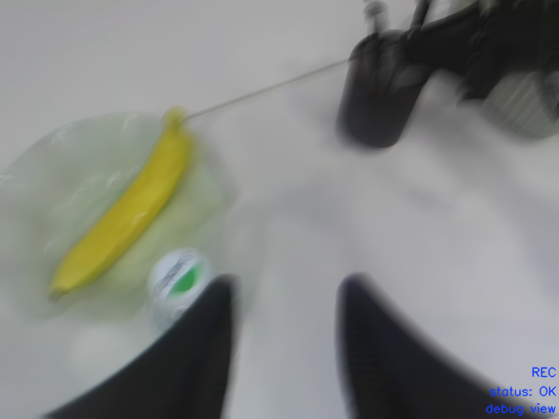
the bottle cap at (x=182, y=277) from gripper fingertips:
5.5 in
